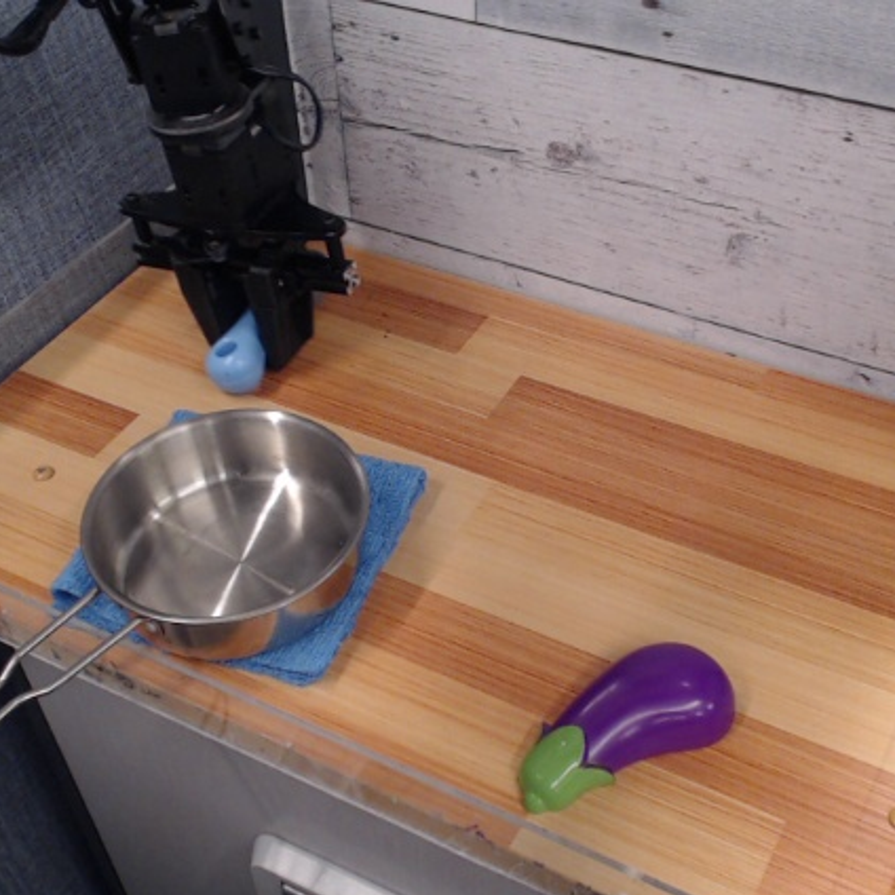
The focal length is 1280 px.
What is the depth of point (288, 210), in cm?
50.3
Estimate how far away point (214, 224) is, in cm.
49.7
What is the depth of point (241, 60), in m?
0.463
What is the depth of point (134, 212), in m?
0.517
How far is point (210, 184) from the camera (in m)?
0.484
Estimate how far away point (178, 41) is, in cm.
44.8
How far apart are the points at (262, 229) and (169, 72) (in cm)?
6.6
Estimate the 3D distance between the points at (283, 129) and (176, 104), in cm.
5.2
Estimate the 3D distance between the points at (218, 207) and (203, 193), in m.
0.008
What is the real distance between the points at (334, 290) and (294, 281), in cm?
1.8
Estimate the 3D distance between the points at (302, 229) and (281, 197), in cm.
2.9
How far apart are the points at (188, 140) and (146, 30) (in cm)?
3.9
